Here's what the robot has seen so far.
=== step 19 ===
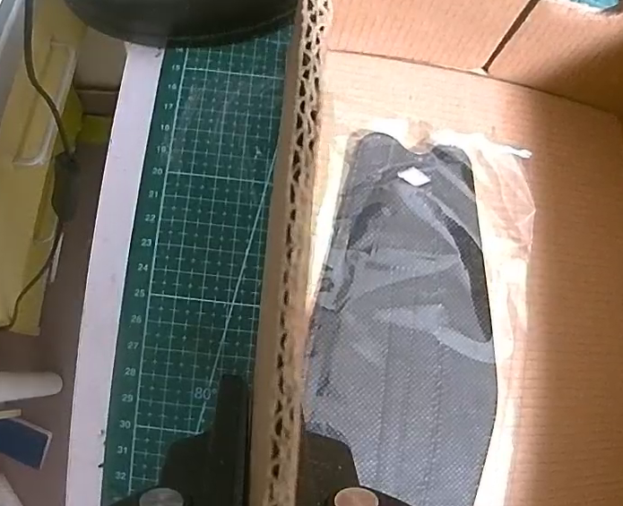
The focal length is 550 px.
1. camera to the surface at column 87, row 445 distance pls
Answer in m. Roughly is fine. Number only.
0.20
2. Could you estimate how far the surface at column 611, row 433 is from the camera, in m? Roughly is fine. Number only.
0.22
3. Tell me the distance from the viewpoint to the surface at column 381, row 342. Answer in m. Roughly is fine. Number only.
0.21
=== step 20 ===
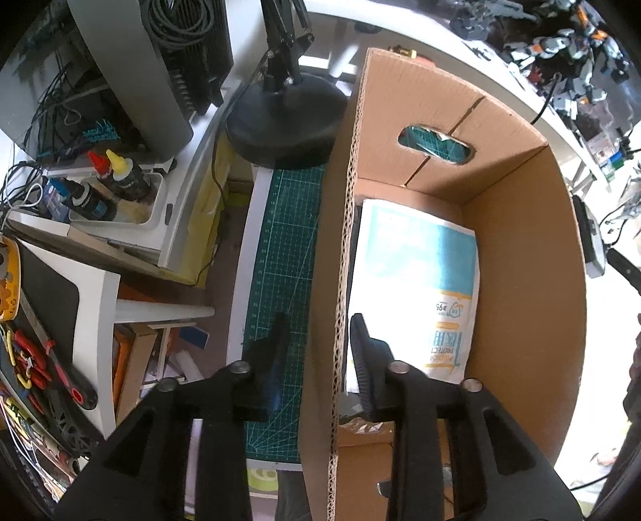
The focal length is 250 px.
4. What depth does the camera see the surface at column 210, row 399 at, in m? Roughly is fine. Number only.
0.06
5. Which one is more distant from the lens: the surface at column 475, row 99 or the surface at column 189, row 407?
surface at column 475, row 99
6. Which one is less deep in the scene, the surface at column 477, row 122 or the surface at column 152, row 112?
surface at column 477, row 122
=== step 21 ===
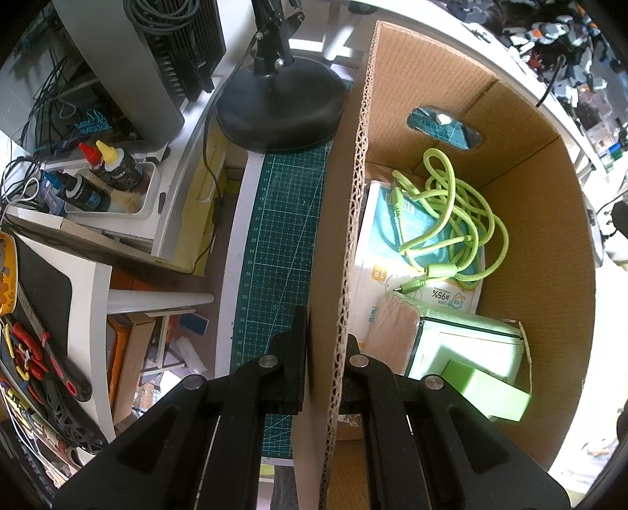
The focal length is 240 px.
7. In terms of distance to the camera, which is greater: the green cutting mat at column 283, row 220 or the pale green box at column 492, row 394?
green cutting mat
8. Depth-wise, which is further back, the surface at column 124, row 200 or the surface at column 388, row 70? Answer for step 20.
surface at column 124, row 200
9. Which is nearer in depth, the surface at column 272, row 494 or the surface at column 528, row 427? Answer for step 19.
surface at column 272, row 494
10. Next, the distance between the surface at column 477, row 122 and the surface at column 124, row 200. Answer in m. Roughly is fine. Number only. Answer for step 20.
0.44
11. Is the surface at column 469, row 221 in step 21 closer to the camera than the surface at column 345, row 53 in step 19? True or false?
True
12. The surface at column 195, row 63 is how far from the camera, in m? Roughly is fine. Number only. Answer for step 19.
0.25
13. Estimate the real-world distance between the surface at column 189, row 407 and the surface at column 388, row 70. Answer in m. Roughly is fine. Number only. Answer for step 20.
0.20
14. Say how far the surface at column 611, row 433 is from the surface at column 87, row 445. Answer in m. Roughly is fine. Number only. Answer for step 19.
0.23
